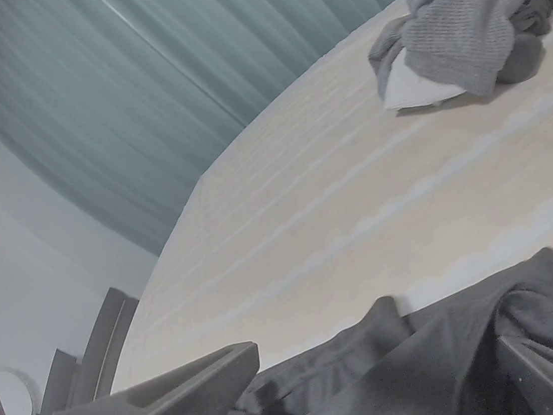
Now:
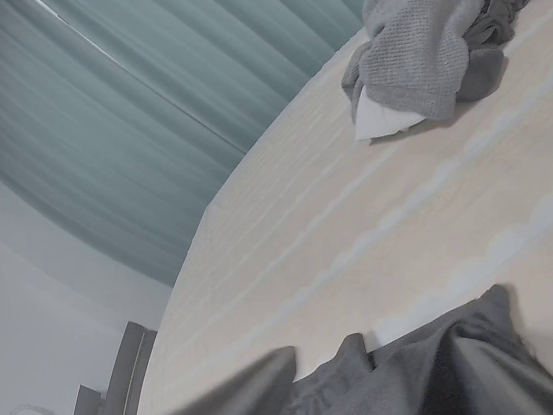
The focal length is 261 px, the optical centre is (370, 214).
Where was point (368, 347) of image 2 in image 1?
[401, 311]
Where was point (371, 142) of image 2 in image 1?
[399, 113]
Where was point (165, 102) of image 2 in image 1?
[170, 64]
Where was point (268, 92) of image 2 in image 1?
[277, 65]
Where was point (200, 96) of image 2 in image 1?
[207, 62]
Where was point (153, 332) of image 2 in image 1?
[134, 300]
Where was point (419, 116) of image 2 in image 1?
[459, 89]
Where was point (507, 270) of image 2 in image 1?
[552, 237]
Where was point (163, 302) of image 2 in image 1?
[148, 269]
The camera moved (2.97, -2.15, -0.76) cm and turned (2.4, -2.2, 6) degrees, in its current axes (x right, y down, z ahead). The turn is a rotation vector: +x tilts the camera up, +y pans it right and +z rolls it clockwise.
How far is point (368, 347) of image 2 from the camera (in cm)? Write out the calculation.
In image 1: (401, 311)
Lens distortion: too large to triangulate
Depth ≈ 15.2 cm
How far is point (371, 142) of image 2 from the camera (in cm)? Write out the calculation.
In image 1: (399, 113)
Lens distortion: small
With the camera's turn undone = (399, 113) rotated by (-2.4, 2.2, -6) degrees = (399, 122)
Shift in x = 399 − 371 = 28 px
Pixels from centre = 399 − 370 = 29 px
Depth = (focal length × move right − pixels from centre × move ahead) / shift = (261 × 2.97 − 29 × (-0.76)) / 28 = (775.17 − (-22.04)) / 28 = 797.21 / 28 = 28.5 cm
